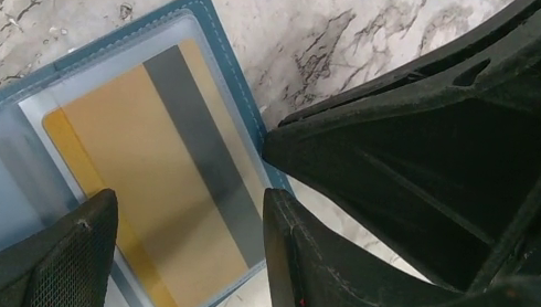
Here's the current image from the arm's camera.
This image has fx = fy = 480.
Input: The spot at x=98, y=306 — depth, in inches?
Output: 4.6 in
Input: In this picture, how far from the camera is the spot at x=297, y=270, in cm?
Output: 9.7 cm
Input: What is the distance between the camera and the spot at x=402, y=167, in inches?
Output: 5.7 in
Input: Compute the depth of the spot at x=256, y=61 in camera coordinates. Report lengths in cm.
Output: 18.2 cm
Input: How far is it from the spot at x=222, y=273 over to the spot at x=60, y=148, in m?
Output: 0.076 m
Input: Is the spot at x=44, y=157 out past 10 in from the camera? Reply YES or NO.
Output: NO
